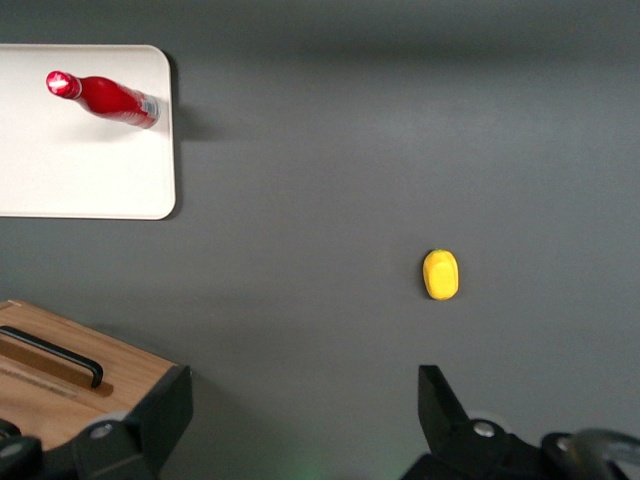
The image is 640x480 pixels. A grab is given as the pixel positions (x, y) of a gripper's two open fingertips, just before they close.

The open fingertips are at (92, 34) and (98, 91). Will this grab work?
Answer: No

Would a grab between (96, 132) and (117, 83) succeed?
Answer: No

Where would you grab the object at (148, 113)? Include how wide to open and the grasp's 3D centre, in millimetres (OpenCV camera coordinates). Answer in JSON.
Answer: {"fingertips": [[68, 115], [90, 67]], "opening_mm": 62, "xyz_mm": [-289, -175, 449]}

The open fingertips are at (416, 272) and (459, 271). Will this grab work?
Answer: Yes

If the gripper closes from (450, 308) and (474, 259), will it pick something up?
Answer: No

